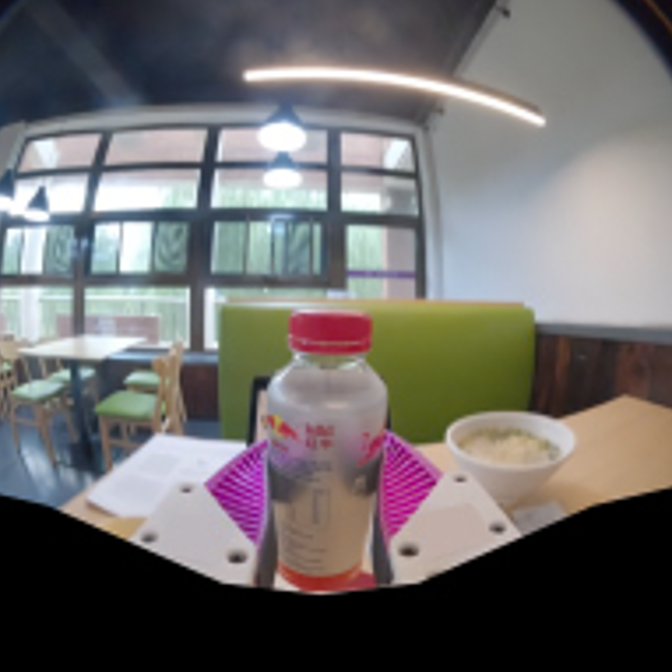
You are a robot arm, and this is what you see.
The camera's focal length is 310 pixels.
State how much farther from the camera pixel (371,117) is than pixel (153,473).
around 2.22 metres
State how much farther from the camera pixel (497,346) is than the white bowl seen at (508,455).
around 0.82 metres
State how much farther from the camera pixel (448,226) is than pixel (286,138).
around 0.71 metres
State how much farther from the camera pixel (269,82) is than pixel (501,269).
around 0.35 metres
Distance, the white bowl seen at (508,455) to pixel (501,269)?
around 1.74 metres
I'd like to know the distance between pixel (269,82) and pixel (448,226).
around 2.17 metres
